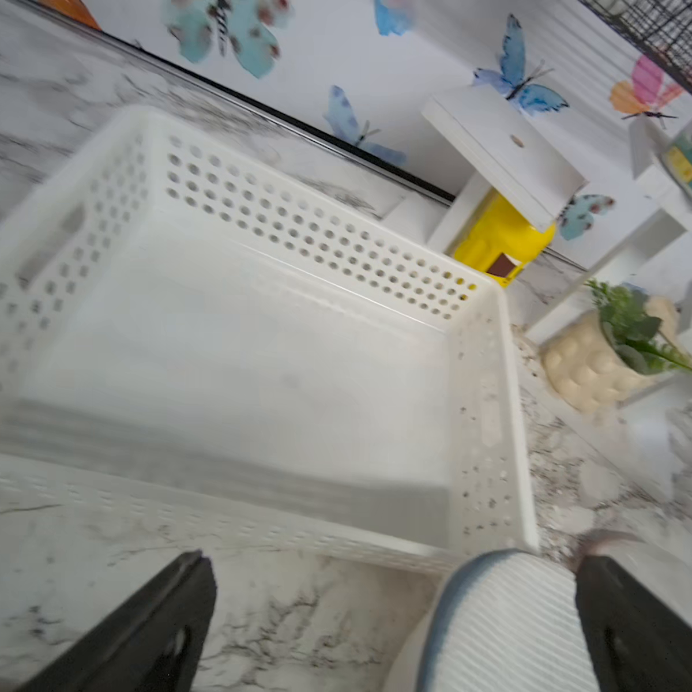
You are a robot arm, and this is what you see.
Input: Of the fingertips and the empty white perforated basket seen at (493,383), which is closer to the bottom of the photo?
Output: the fingertips
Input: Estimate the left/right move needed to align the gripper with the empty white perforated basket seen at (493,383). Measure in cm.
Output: 8.9 right
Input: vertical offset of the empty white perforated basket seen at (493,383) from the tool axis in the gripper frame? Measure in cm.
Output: 8.9 down
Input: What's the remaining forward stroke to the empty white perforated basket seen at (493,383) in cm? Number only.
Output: 23.1
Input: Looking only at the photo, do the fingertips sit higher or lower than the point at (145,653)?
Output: higher
